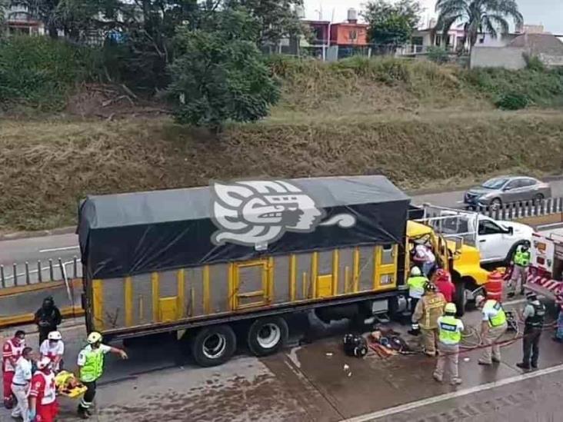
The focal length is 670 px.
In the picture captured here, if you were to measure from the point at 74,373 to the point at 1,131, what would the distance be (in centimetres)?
1865

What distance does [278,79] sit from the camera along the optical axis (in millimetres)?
33312

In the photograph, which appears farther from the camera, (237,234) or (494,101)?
(494,101)

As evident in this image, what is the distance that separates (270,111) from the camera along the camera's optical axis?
114 ft

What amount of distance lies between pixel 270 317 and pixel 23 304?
6.18m

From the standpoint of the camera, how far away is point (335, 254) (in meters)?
12.4

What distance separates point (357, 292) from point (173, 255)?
12.1ft

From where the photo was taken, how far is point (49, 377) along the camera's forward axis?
30.3 feet

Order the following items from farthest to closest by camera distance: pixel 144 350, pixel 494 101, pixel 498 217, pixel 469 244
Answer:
pixel 494 101
pixel 498 217
pixel 469 244
pixel 144 350

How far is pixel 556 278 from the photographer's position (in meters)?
14.2

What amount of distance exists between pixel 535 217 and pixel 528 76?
2702cm

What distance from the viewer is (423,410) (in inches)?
408

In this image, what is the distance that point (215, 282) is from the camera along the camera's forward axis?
457 inches

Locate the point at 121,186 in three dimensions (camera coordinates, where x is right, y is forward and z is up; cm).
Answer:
(-623, 2600, 96)

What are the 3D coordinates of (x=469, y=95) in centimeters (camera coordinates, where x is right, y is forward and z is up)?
(1218, 4316, 747)

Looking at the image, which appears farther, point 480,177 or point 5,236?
point 480,177

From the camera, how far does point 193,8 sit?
99.7 feet

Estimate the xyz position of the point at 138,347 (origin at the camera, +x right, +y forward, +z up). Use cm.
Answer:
(-269, 1248, -255)

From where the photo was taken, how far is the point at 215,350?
38.9 feet

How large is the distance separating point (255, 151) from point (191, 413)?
67.6 ft

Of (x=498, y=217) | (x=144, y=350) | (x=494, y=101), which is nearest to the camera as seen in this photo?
(x=144, y=350)

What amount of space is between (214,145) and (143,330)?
737 inches

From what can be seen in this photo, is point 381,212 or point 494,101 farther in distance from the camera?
point 494,101
